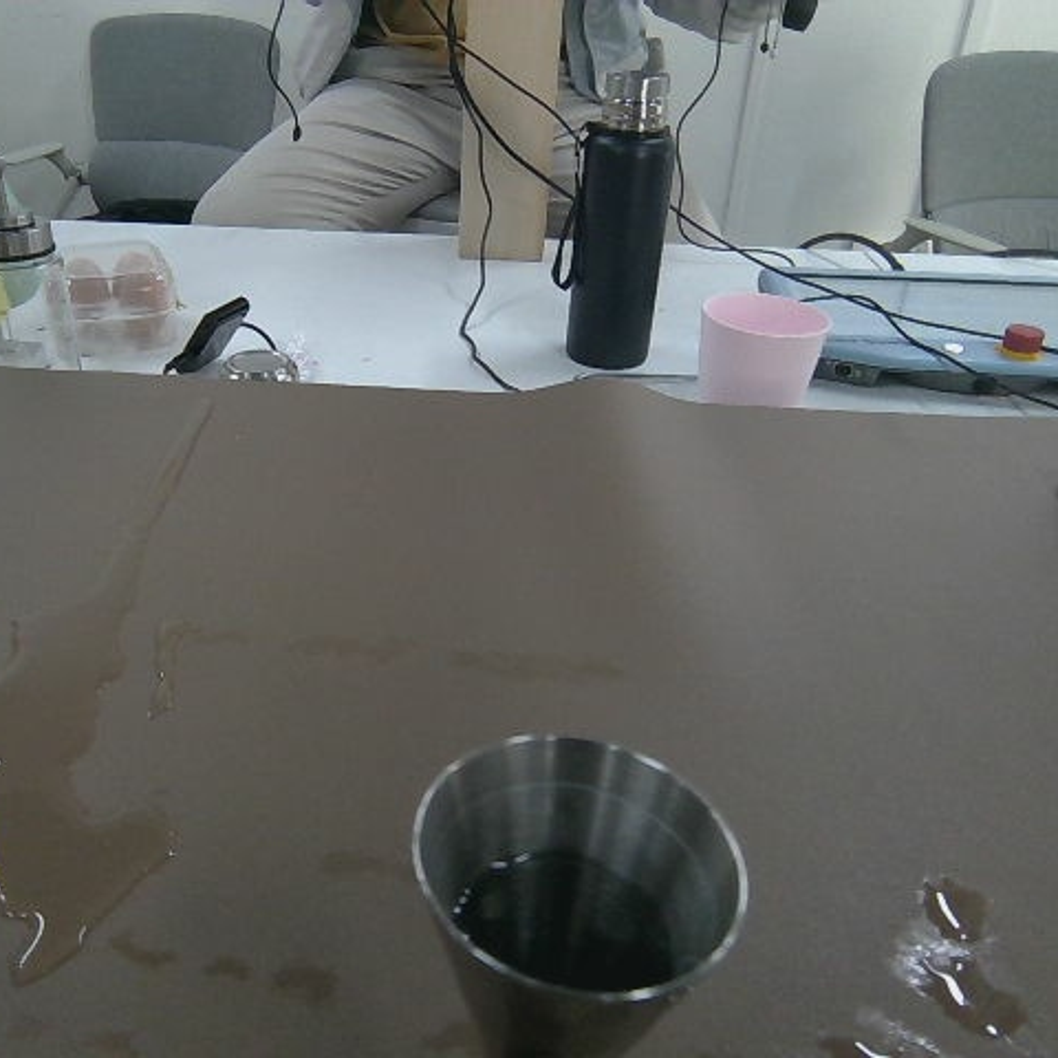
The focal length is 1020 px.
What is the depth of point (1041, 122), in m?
1.82
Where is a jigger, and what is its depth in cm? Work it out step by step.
Location: (583, 893)
Edge pixels: (445, 945), (731, 829)
Size in the image = √((731 - 445)² + (945 - 829)²) = 309 px
True size ≈ 4.6 cm
Distance from the camera = focal length · true size / size in the image = 1020 · 4.6 / 309 = 15.2 cm
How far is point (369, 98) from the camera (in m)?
1.39
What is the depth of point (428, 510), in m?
0.46
